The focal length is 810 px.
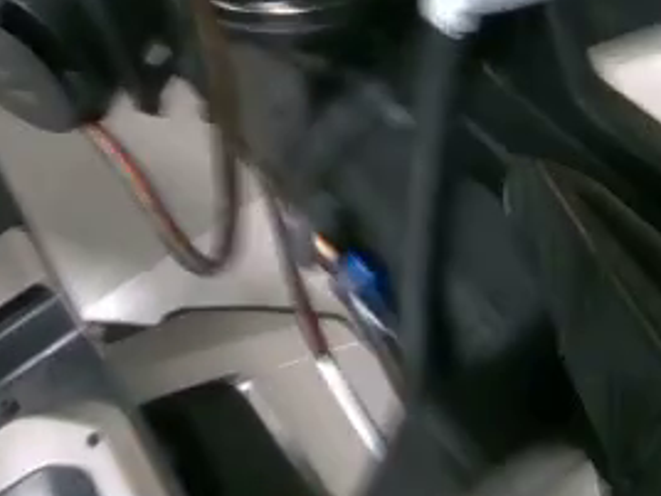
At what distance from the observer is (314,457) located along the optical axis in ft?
2.298

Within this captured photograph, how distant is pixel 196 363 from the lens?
704 millimetres

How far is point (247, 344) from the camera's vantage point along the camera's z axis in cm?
70.9

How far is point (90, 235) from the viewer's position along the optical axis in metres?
0.909

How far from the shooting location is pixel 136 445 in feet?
1.466

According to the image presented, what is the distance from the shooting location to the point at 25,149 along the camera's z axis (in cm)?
78.5

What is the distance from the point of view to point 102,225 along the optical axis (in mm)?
909
